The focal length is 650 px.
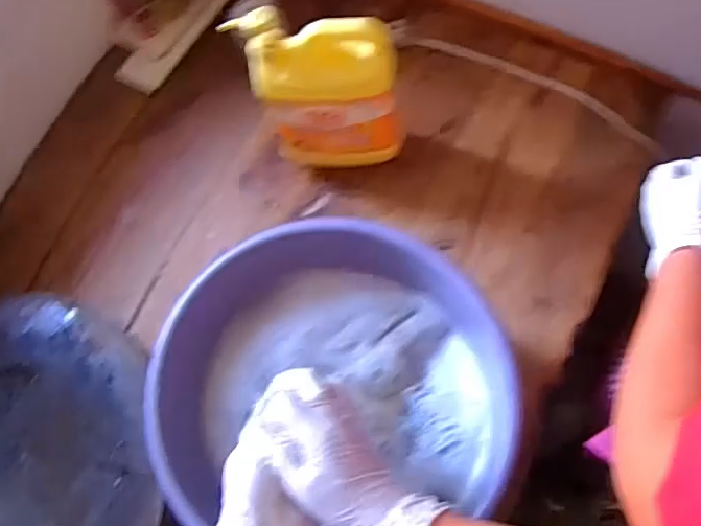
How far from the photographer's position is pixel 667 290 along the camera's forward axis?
0.41 meters

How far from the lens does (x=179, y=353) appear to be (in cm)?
61.6

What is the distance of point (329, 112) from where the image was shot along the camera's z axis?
690mm

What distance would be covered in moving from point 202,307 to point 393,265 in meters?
0.20

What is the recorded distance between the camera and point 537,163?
0.76 m

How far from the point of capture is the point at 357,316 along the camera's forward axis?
2.185ft

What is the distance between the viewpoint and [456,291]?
606 mm

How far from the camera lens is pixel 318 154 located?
0.78m

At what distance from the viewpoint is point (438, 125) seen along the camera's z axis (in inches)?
32.16

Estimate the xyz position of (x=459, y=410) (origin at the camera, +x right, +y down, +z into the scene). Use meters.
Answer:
(0.106, 0.150, 0.638)

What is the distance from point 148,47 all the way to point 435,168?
51.6 cm

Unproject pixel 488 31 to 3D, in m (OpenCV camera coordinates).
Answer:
(0.187, -0.329, 0.862)

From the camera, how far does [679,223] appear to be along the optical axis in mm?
452

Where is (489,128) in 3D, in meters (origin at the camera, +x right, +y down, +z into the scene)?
(0.175, -0.173, 0.797)
